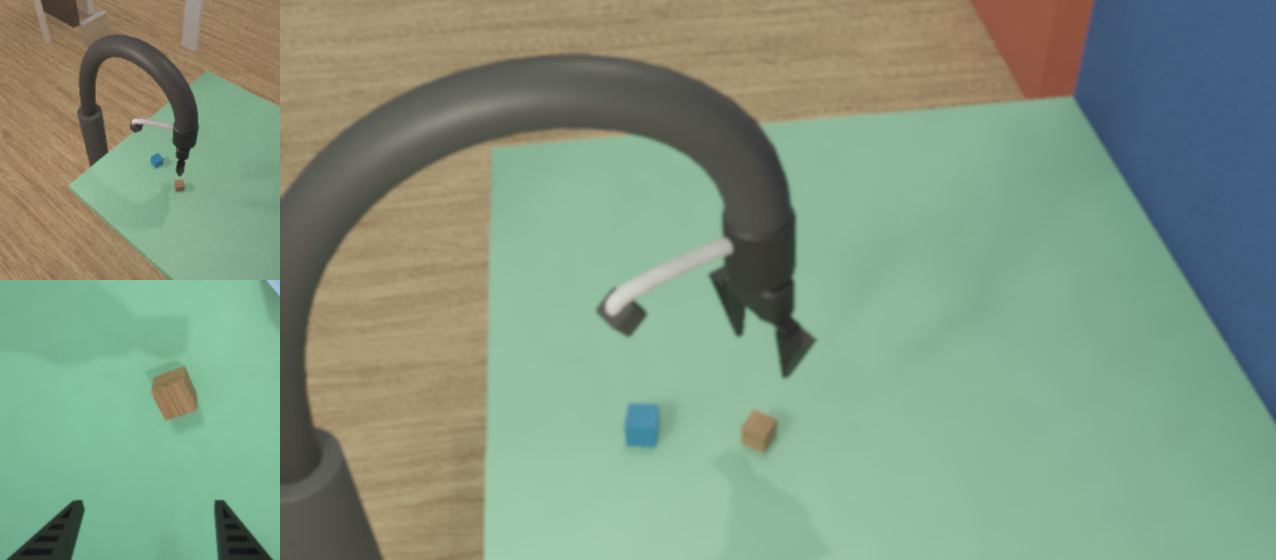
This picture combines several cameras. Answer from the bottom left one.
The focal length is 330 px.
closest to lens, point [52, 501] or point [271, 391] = Point [271, 391]
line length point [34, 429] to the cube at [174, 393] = 13.6cm
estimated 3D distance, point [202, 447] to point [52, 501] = 16.7cm
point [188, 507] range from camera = 33.3cm
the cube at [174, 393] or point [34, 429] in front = The cube at [174, 393]
